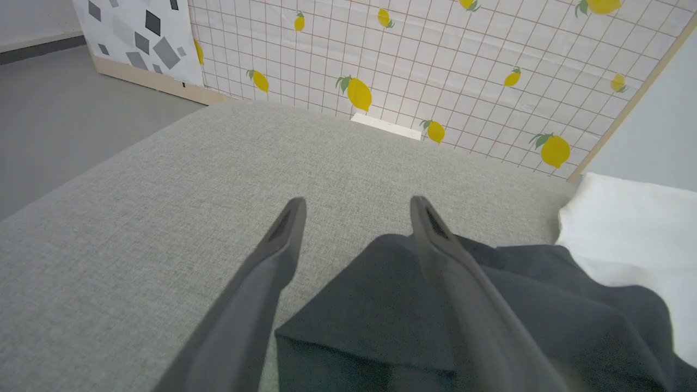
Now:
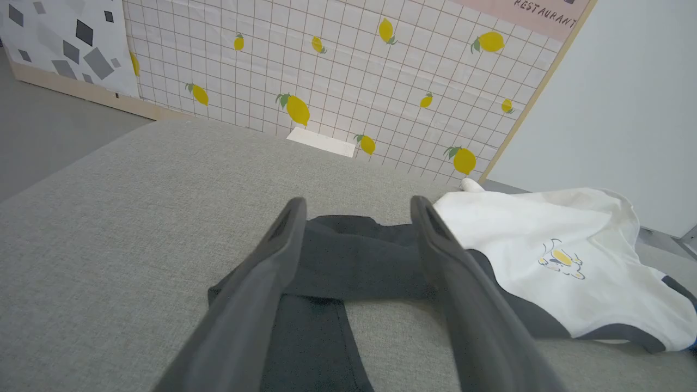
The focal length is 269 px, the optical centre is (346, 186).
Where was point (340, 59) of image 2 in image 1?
[410, 32]
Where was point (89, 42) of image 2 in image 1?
[157, 32]
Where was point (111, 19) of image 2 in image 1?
[176, 7]
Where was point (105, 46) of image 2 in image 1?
[171, 35]
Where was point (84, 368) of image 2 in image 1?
out of view
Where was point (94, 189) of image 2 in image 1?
[144, 180]
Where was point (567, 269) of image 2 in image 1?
out of view
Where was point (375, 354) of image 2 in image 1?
out of view
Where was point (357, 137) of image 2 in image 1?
[424, 123]
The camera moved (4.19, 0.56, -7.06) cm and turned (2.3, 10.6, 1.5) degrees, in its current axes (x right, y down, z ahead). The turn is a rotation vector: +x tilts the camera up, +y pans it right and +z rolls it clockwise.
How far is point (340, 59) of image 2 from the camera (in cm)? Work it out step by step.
Same point in image 1: (410, 32)
Lens distortion: small
With the camera's turn undone = (410, 32) rotated by (-2.3, -10.6, -1.5) degrees = (355, 49)
Parallax in x = 355 − 340 = 15 px
Pixels from centre = 355 − 346 = 9 px
Depth = (focal length × move right − pixels from centre × move ahead) ÷ parallax = (269 × 4.19 − 9 × (-7.06)) ÷ 15 = (1127.11 − (-63.54)) ÷ 15 = 1190.65 ÷ 15 = 79.4 cm
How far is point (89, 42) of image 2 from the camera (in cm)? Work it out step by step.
Same point in image 1: (157, 32)
Lens distortion: too large to triangulate
Depth ≈ 86.3 cm
